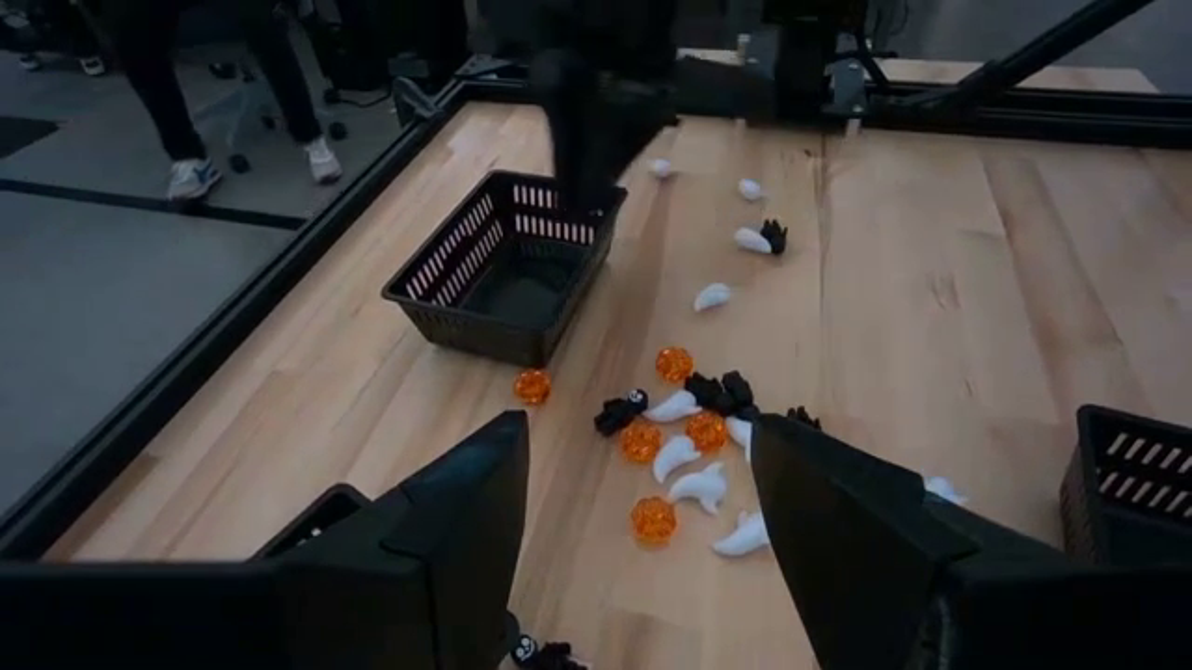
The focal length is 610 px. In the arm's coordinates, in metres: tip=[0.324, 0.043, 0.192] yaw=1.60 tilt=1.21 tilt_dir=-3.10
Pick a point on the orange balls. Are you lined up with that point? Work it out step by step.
Orange balls: at (656, 518)
Where the gripper would land if lowered vertically: below the image
Error right in the image ≈ 0.010 m
Error up in the image ≈ 0.105 m
Image right, in the arm's axes = (cos(yaw), sin(yaw)) = (cos(1.60), sin(1.60)) = (-0.029, 1.000)
Image up, in the arm's axes = (-sin(yaw), cos(yaw)) = (-1.000, -0.029)
Move = error right × image right + error up × image up = 0.010 × (-0.029, 1.000) + 0.105 × (-1.000, -0.029) = (-0.105, 0.007) m
Goal = tip + move = (0.324, 0.043) + (-0.105, 0.007) = (0.219, 0.050) m
Length of the move = √((-0.105)² + 0.007²) = 0.105 m
Lined up (within 0.02 m)? 0.105 ≥ 0.02, so no
